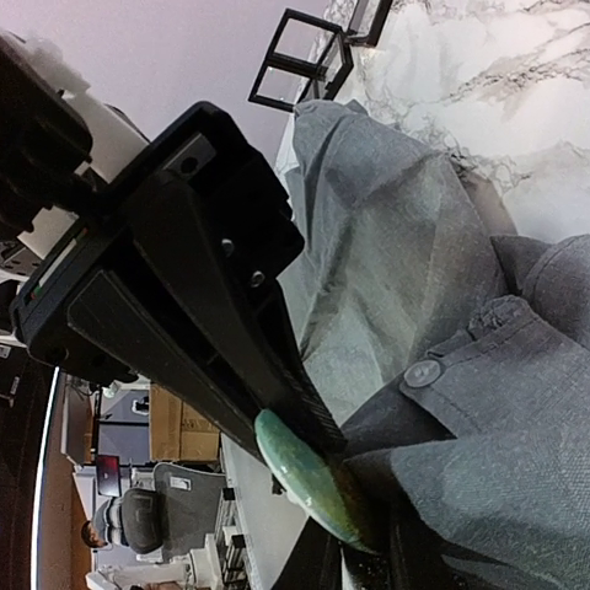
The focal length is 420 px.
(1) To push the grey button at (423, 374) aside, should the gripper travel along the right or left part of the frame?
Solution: Right
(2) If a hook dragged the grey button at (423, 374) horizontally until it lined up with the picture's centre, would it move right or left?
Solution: Left
